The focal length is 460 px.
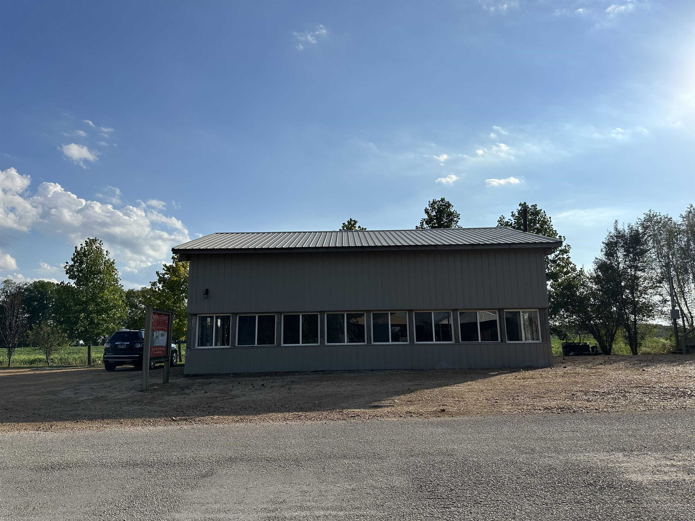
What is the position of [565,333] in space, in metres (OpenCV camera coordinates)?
(15.00, 5.06, 31.89)

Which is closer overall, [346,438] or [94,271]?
[346,438]

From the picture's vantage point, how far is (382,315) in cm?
1820

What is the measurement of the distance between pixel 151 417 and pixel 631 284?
103 ft

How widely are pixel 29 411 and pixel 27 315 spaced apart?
250ft

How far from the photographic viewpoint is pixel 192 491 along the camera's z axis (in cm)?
477

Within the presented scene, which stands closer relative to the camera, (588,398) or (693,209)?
(588,398)

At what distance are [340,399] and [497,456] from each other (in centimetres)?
607

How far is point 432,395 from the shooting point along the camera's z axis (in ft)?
37.8

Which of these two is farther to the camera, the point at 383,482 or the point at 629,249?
the point at 629,249

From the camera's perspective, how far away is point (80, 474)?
5469mm

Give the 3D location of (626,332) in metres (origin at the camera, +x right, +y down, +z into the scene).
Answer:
(18.94, 4.88, 31.41)

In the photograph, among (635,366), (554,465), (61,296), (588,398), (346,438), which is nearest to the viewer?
(554,465)

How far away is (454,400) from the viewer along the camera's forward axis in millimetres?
10594

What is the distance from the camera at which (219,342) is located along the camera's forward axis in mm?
17984

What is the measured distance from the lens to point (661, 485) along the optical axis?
4598 mm

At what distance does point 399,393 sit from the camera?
12062 mm

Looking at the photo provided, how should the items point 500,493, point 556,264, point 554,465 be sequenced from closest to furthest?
point 500,493
point 554,465
point 556,264

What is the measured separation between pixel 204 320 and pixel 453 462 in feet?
46.9

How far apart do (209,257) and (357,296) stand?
19.6 feet

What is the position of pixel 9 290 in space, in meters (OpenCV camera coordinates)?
(-39.89, 3.54, 54.62)

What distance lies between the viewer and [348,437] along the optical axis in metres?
7.03

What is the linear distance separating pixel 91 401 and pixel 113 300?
1875cm
